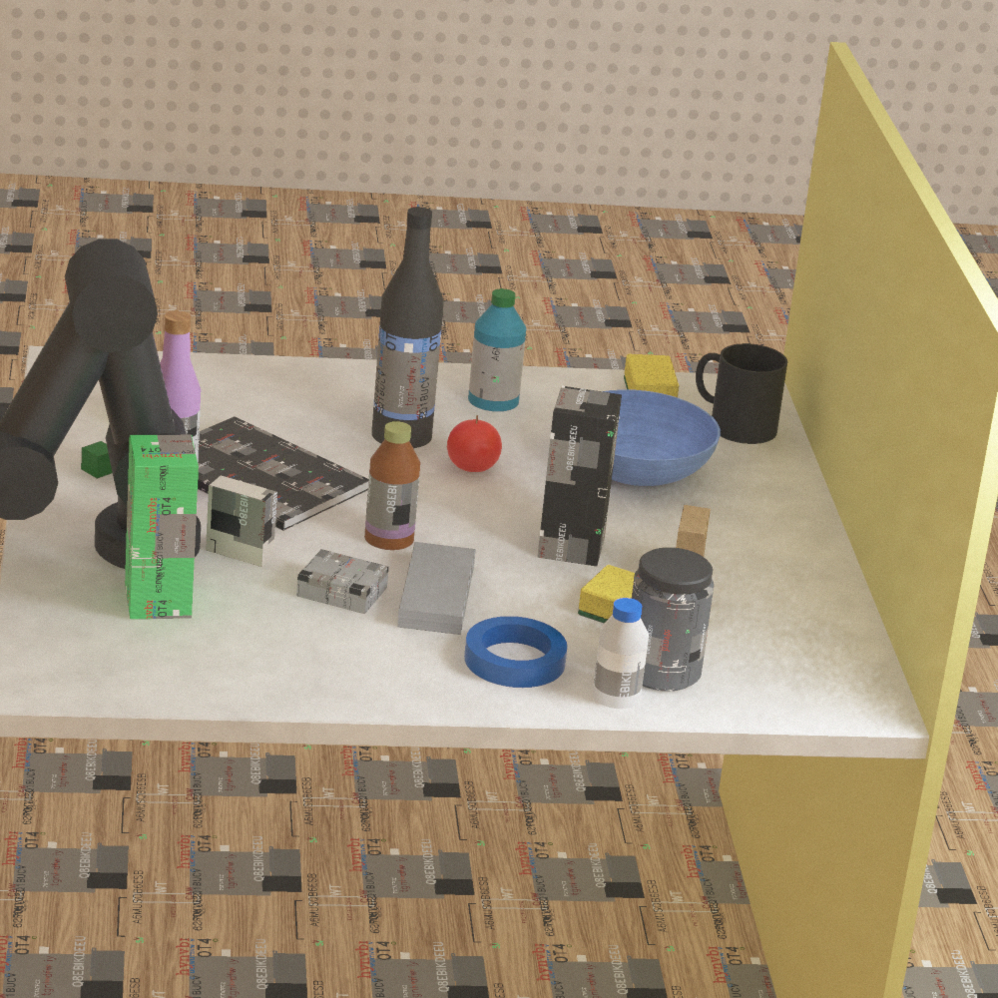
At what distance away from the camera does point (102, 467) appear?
3397 millimetres

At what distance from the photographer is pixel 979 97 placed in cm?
606.9

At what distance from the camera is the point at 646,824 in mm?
4056

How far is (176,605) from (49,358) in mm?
301

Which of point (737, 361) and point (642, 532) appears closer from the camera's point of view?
point (642, 532)

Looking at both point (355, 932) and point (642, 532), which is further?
point (355, 932)

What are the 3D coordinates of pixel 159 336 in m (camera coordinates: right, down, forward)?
(-0.635, -0.303, 5.339)

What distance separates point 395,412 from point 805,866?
76.9cm

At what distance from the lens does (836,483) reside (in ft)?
11.491

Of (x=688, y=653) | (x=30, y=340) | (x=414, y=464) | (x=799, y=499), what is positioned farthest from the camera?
(x=30, y=340)

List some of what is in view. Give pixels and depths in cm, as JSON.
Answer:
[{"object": "bottle", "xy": [497, 355], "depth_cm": 361.6}, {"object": "mug", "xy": [746, 391], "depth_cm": 360.2}]

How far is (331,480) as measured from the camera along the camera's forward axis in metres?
3.420

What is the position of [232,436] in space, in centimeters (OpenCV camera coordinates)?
(-32.7, -7.6, 349.8)

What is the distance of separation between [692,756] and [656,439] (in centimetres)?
78.4

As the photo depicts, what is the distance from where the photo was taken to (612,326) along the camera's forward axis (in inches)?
218.93

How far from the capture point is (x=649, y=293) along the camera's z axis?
571.8cm

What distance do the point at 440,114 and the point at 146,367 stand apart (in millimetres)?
2955

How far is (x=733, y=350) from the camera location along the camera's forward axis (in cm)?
365.7
